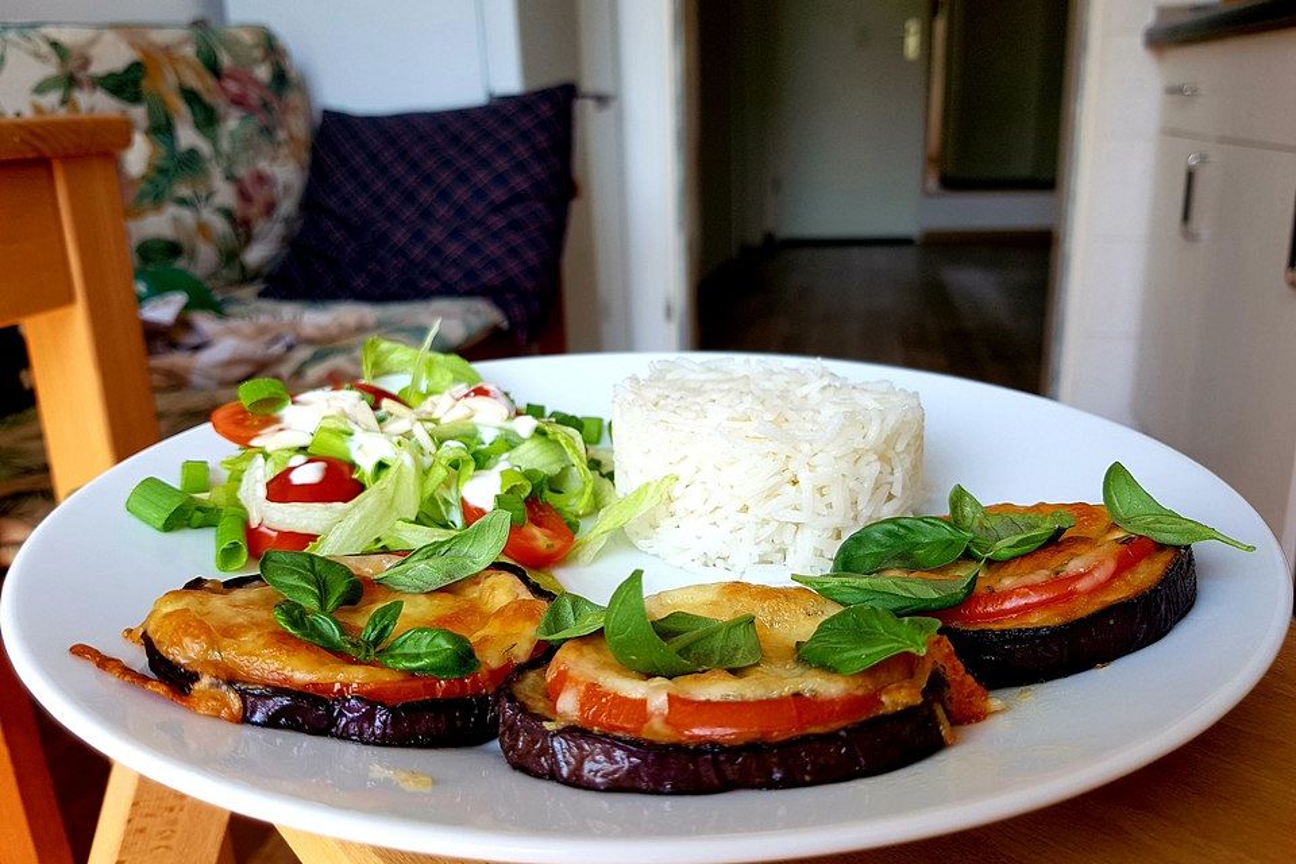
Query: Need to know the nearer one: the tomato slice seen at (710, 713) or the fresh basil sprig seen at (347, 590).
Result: tomato slice
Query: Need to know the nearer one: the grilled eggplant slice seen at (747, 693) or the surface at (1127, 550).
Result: grilled eggplant slice seen at (747, 693)
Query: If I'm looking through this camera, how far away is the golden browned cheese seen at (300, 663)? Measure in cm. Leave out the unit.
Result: 33.1
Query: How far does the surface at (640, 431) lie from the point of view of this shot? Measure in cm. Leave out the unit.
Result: 51.4
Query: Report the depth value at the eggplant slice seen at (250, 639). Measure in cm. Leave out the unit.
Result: 33.9
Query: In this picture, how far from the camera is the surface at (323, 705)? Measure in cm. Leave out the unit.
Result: 32.5
